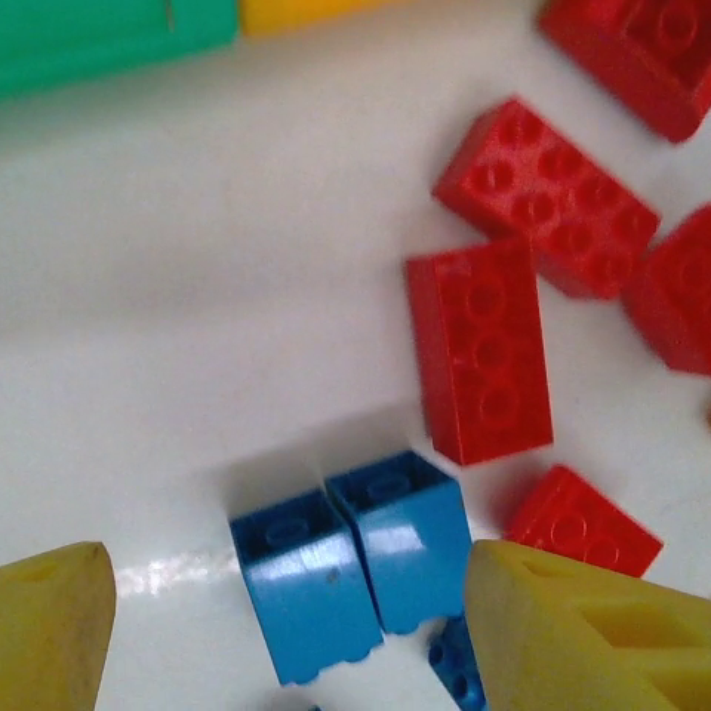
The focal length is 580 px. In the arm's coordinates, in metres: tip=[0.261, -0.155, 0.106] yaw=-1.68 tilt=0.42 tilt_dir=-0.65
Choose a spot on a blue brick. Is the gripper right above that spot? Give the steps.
Blue brick: at (451, 651)
Spot straight below the gripper: (223, 444)
Gap right in the picture ≈ 0.072 m
Gap up in the picture ≈ -0.073 m
Picture right, in the arm's axes = (cos(yaw), sin(yaw)) = (cos(-1.68), sin(-1.68)) = (-0.109, -0.994)
Picture up, in the arm's axes = (-sin(yaw), cos(yaw)) = (0.994, -0.109)
Move = gap right * picture right + gap up * picture up = 0.072 * (-0.109, -0.994) + (-0.073) * (0.994, -0.109) = (-0.080, -0.064) m
Target = tip + move = (0.261, -0.155) + (-0.080, -0.064) = (0.181, -0.219) m
Length of the move = sqrt((-0.080)^2 + (-0.064)^2) = 0.102 m
Lined up (within 0.02 m)? 0.102 >= 0.02, so no
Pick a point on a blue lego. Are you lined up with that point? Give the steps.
Blue lego: at (296, 548)
Spot straight below the gripper: (223, 444)
Gap right in the picture ≈ 0.016 m
Gap up in the picture ≈ -0.022 m
Picture right, in the arm's axes = (cos(yaw), sin(yaw)) = (cos(-1.68), sin(-1.68)) = (-0.109, -0.994)
Picture up, in the arm's axes = (-sin(yaw), cos(yaw)) = (0.994, -0.109)
Move = gap right * picture right + gap up * picture up = 0.016 * (-0.109, -0.994) + (-0.022) * (0.994, -0.109) = (-0.024, -0.014) m
Target = tip + move = (0.261, -0.155) + (-0.024, -0.014) = (0.237, -0.169) m
Length of the move = sqrt((-0.024)^2 + (-0.014)^2) = 0.028 m
Lined up (within 0.02 m)? 0.028 >= 0.02, so no
